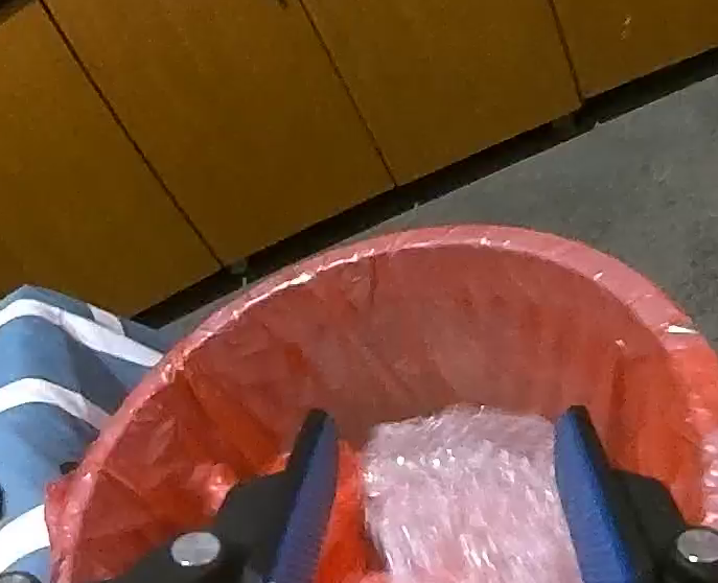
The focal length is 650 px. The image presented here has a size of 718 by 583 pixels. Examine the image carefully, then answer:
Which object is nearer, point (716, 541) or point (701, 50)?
point (716, 541)

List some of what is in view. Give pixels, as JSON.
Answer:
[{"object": "bubble wrap", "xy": [468, 509]}]

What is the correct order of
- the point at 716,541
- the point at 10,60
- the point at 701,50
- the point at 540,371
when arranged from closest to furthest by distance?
the point at 716,541, the point at 540,371, the point at 10,60, the point at 701,50

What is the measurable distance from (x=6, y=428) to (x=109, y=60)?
0.80 meters

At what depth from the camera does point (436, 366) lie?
0.34m

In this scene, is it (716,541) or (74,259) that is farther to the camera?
(74,259)

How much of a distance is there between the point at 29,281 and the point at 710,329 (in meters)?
1.24

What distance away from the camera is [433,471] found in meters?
0.25

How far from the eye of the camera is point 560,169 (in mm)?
1097

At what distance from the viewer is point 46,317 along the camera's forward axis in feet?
1.61

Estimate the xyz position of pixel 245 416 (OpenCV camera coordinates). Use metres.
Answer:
(-0.061, 0.066, 0.332)

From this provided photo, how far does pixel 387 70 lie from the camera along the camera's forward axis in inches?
40.51

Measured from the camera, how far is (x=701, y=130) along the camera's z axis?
38.95 inches

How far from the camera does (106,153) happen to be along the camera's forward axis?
1.07 meters

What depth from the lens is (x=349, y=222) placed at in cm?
126.9

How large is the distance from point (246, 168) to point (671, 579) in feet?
3.65

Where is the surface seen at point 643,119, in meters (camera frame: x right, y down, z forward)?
(0.523, -0.322, 1.082)

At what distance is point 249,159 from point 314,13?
0.29 meters
